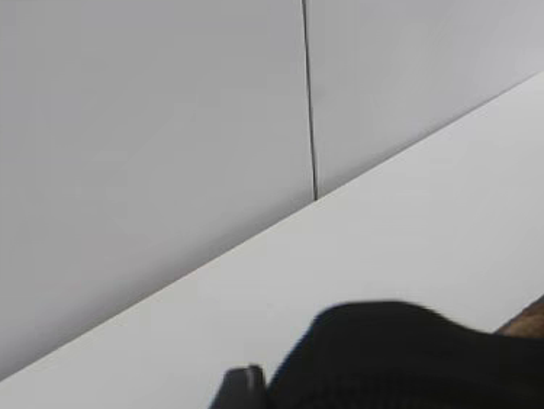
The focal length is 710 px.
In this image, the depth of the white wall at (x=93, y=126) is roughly 0.476 metres.
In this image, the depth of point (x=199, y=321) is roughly 0.491 metres.
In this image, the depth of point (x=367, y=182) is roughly 0.641 metres.
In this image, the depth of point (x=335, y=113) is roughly 0.629 metres.
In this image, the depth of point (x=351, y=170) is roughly 0.672 metres.
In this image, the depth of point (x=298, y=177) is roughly 0.627 metres.
